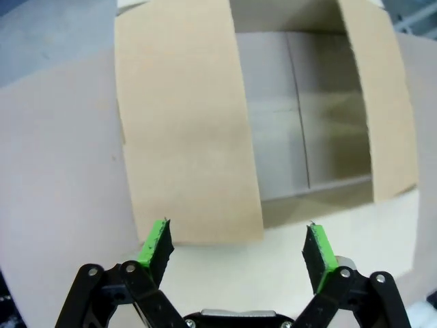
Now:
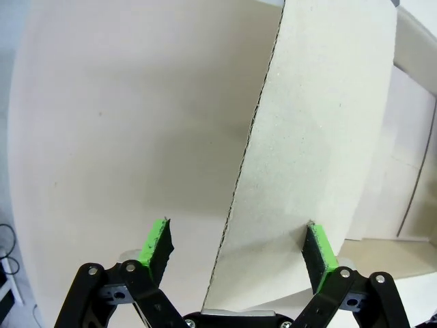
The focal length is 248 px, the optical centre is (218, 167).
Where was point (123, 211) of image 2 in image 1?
[40, 219]
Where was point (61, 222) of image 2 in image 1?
[14, 236]
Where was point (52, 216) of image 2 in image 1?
[9, 233]
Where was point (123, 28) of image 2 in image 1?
[17, 105]
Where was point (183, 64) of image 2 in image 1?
[47, 114]
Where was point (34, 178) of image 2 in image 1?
out of view
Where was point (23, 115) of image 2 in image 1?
out of view
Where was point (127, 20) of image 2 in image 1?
[18, 100]
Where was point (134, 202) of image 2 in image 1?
[44, 211]
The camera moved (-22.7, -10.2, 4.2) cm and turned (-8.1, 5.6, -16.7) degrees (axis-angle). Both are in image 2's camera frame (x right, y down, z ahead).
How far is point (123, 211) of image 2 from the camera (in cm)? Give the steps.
Match in image 1: (40, 219)
Lens distortion: too large to triangulate
Estimated depth ≈ 26.4 cm
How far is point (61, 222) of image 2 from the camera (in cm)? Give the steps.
Match in image 1: (14, 236)
Lens distortion: too large to triangulate
Estimated depth ≈ 25.7 cm
